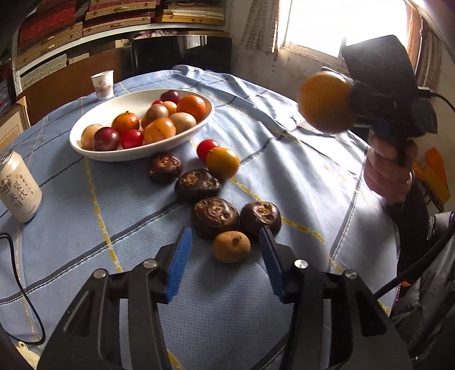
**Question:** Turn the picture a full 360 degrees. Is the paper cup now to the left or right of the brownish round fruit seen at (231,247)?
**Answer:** left

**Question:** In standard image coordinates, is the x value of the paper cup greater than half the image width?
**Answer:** no

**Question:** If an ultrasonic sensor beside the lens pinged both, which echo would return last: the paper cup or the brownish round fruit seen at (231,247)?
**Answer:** the paper cup

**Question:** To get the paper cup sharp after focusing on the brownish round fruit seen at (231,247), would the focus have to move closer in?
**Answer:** no

